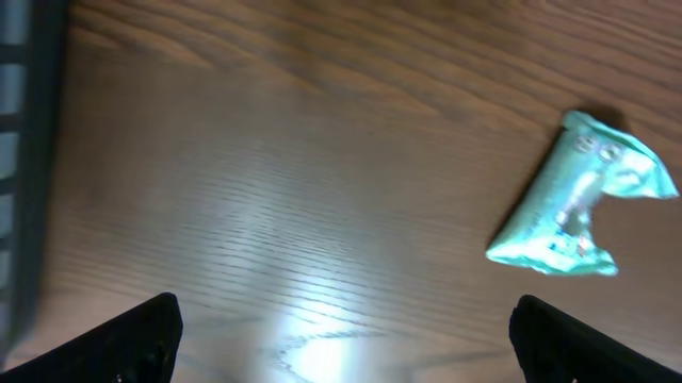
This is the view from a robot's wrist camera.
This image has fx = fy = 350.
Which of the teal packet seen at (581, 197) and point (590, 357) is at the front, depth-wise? Point (590, 357).
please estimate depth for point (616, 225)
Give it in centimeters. 28.2 centimeters.
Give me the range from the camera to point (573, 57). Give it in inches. 9.7 inches.
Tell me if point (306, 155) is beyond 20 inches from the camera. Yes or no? No.
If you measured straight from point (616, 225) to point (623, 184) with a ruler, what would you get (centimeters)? 7.2 centimeters.
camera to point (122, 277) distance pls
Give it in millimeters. 263 millimeters.
